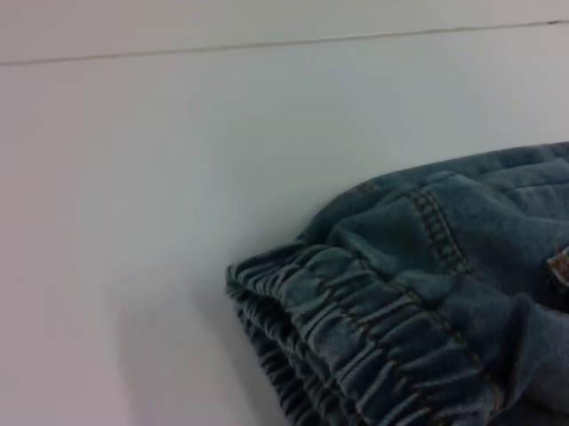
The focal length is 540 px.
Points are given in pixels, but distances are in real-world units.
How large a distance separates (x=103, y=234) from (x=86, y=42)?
14.3cm

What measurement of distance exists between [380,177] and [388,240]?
55 millimetres

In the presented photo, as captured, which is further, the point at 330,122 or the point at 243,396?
the point at 330,122

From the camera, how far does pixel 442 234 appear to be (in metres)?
0.256

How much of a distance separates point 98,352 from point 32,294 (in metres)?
0.038

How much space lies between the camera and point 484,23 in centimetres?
44.8

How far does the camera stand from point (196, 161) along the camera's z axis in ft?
0.936

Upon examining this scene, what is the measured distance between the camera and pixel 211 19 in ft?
1.211

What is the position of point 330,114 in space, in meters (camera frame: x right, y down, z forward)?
(0.032, -0.062, 0.333)

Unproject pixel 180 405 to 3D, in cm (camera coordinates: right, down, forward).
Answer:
(-3.8, 7.4, 21.2)

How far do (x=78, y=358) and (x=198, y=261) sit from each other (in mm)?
66

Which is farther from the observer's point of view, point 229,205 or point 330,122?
point 330,122

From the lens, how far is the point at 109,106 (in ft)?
0.973

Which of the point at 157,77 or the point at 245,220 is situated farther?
the point at 157,77

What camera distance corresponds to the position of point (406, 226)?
260mm

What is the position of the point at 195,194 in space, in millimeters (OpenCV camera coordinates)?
(-42, -10, 272)

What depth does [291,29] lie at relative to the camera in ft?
1.251

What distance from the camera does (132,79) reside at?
1.031ft

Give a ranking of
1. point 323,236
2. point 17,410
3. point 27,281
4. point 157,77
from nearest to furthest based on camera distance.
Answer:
point 17,410
point 27,281
point 323,236
point 157,77

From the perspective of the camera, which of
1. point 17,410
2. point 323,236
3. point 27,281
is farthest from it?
point 323,236

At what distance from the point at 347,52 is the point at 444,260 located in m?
0.187

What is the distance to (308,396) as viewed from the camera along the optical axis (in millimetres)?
220

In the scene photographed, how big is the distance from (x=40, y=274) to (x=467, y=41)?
0.353m
